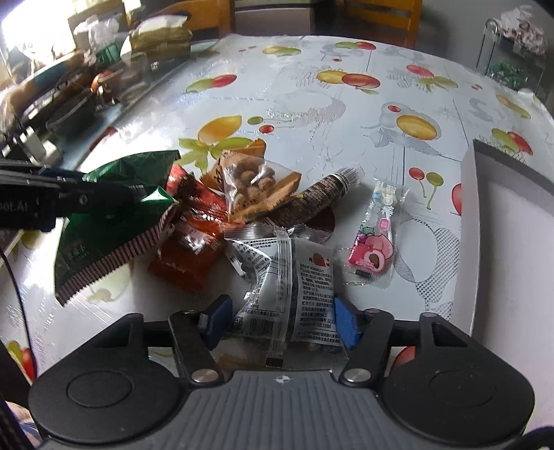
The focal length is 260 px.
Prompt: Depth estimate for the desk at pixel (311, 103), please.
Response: 30.9 cm

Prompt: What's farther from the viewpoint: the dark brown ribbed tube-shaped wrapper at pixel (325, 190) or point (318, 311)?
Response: the dark brown ribbed tube-shaped wrapper at pixel (325, 190)

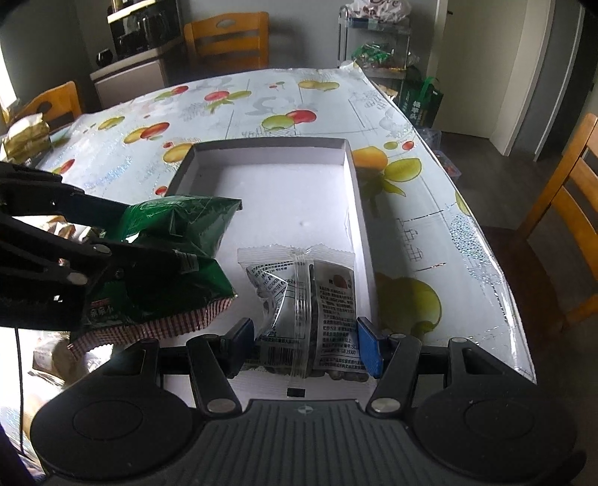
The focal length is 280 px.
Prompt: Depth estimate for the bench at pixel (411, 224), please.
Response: 27.3 cm

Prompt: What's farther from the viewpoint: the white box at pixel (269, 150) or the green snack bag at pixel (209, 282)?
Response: the white box

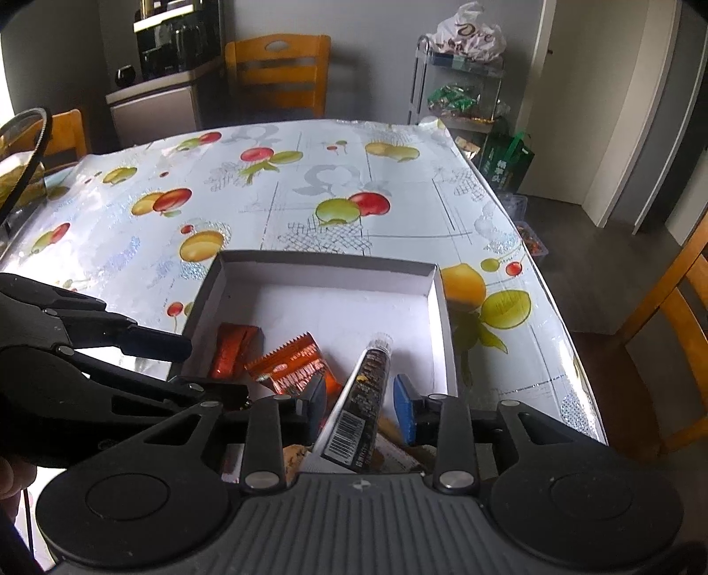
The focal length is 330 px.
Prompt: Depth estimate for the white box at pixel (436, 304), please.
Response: 26.7 cm

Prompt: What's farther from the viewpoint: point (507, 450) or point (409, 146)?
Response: point (409, 146)

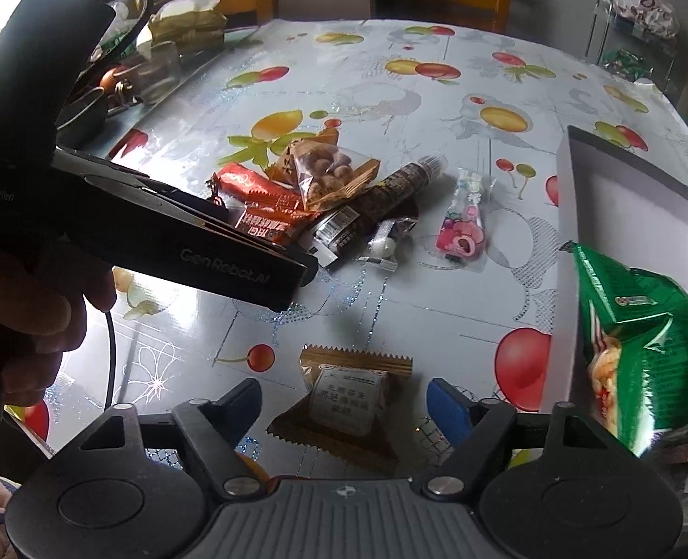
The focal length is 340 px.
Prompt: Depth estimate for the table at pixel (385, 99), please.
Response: 35.4 cm

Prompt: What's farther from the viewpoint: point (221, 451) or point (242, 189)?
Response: point (242, 189)

